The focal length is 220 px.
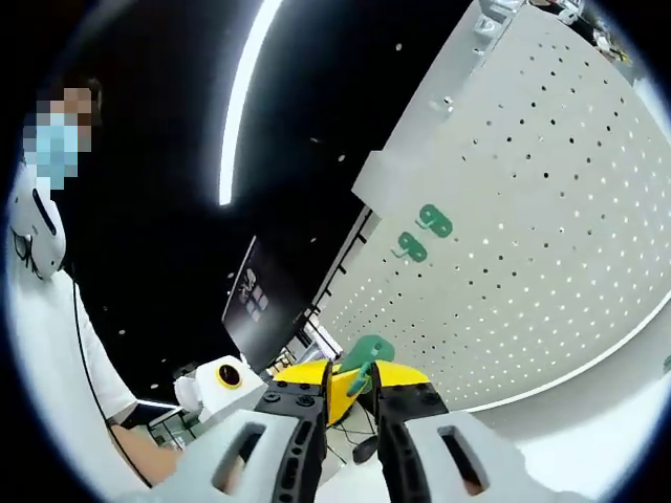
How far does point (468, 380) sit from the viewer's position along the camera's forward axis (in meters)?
0.29

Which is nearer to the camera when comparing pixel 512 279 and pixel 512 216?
pixel 512 216

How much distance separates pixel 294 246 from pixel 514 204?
3633 mm

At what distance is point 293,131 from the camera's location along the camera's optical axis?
2.10 m

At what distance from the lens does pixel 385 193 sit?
9.639ft

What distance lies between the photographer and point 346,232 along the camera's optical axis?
13.661 feet

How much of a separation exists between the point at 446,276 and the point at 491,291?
2.50 inches

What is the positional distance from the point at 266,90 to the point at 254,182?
42.84 inches

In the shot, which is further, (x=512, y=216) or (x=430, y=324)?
(x=430, y=324)

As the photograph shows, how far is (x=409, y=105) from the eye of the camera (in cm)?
230.5

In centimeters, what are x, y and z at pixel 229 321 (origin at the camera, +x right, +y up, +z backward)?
(-60.0, -32.0, -97.3)

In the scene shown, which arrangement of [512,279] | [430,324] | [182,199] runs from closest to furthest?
[512,279] < [430,324] < [182,199]

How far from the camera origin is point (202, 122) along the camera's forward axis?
4.502 feet

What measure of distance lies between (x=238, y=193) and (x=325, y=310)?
2315 mm

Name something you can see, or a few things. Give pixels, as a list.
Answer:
- green hook (368,353)

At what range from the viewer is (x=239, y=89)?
1.04 m

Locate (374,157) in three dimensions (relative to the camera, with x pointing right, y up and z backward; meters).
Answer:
(0.373, 1.403, -2.872)

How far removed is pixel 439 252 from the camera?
0.26 m
